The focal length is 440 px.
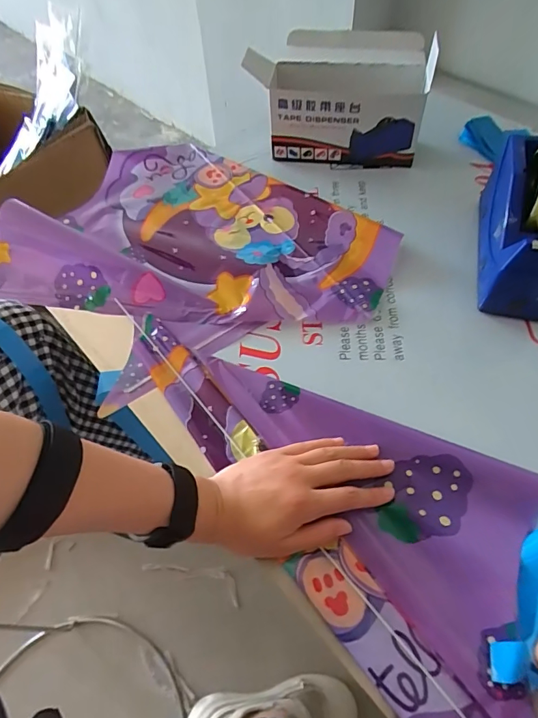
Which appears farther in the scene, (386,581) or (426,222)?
(426,222)

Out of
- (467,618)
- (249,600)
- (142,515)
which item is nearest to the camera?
(142,515)

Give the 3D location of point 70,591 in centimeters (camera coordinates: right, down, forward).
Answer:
(-35.2, 41.3, 78.0)

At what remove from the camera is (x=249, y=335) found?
1.638 ft

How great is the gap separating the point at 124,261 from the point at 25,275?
0.133 metres

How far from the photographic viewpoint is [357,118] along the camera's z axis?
0.604 metres

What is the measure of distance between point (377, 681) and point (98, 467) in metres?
0.244

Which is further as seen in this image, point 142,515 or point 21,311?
point 21,311

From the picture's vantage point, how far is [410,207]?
0.605m

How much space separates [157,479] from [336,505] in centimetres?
14.9

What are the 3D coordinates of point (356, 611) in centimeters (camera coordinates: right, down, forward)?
(6.7, 19.4, 33.7)

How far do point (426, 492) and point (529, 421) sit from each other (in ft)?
0.693

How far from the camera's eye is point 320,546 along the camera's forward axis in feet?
1.186

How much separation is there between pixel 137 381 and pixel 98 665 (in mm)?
555

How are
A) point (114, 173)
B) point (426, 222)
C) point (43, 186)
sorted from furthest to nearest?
point (43, 186) → point (114, 173) → point (426, 222)

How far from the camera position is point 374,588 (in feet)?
1.141

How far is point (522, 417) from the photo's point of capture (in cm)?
51.9

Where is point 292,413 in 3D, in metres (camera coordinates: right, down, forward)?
(0.023, 0.054, 0.437)

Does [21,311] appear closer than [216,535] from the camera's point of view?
No

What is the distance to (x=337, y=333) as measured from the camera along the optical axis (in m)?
0.491

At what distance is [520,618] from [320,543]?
154mm

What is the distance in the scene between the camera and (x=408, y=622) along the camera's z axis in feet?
1.103

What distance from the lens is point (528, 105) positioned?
712 millimetres
